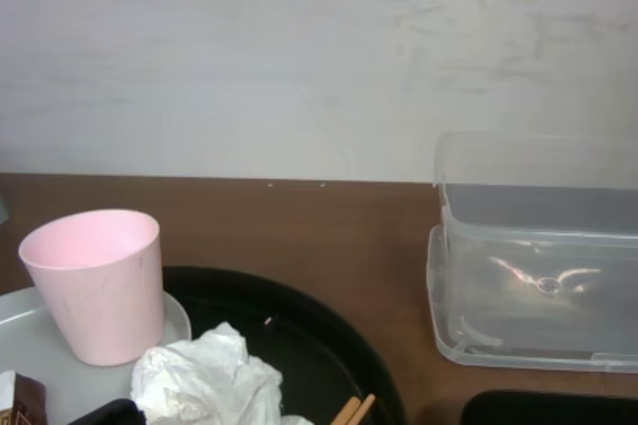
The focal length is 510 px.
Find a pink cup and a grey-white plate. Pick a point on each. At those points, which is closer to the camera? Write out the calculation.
Pink cup: pixel (123, 323), depth ≈ 31.4 cm
Grey-white plate: pixel (0, 337), depth ≈ 35.2 cm
Depths: 31.4 < 35.2
Closer to the camera: pink cup
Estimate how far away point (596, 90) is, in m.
0.568
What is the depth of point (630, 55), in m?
0.548
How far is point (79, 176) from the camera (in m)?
0.632
